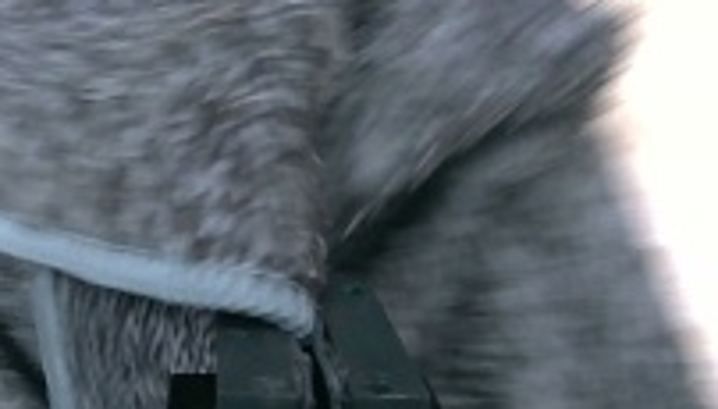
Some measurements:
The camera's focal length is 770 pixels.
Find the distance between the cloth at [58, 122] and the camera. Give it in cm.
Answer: 10.5
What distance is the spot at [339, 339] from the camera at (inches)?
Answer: 3.4
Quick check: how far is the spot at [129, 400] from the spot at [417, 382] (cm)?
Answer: 4.2
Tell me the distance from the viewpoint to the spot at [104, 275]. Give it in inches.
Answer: 3.7
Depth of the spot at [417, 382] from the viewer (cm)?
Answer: 7.9
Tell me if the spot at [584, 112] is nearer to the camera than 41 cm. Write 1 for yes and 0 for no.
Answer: 1
